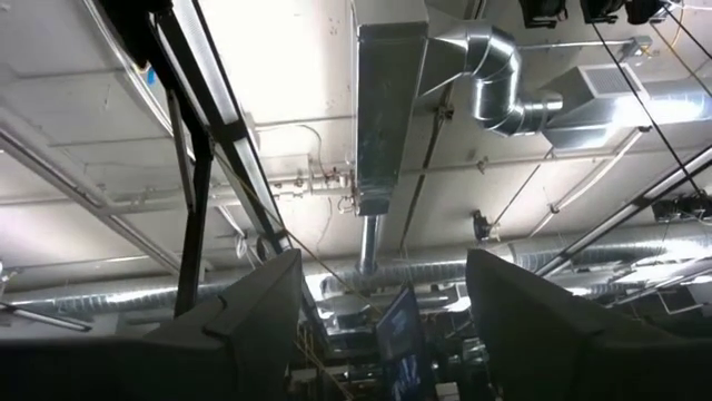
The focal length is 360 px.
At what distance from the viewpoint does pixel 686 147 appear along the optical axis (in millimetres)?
3337

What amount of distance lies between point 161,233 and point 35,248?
125.5 centimetres

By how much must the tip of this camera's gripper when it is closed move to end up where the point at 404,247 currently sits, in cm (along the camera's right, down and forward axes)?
(69.7, 59.2, 482.6)

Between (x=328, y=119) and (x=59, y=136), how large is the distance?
6.103 ft

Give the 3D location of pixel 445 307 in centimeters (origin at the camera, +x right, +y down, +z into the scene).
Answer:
(141.2, 159.1, 546.1)

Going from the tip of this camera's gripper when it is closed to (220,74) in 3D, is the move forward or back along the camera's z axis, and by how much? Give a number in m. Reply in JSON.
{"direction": "forward", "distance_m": 1.238}

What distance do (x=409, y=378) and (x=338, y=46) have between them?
1.794 m

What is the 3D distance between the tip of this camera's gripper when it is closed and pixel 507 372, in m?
0.042

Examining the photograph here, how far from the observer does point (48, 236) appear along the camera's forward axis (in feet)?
11.149

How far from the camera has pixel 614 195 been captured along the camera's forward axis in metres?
4.115

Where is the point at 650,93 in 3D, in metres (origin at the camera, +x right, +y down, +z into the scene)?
(1.915, -0.708, 2.291)

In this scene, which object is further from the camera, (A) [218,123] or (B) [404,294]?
(A) [218,123]

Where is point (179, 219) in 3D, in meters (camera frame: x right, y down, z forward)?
(-1.667, 0.161, 3.455)

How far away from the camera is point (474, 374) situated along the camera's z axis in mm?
5233

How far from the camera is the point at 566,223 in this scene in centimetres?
461.9

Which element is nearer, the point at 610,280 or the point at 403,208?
the point at 403,208

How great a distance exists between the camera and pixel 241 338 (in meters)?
0.061

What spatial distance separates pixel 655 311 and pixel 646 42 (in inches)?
170.46

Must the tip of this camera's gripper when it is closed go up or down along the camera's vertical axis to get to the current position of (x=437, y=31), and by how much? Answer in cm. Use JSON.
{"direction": "up", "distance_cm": 89.9}

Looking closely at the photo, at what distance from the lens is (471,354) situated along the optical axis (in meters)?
5.285

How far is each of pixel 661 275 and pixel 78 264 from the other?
731.6cm

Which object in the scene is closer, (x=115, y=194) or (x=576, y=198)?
(x=115, y=194)

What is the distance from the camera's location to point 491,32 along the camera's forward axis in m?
1.879

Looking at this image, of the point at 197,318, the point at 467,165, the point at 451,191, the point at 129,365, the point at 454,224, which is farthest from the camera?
the point at 454,224

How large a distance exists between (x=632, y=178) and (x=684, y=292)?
89.72 inches

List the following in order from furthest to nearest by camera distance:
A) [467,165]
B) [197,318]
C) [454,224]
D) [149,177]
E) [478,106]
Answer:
[454,224] → [467,165] → [149,177] → [478,106] → [197,318]

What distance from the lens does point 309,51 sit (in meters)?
2.129
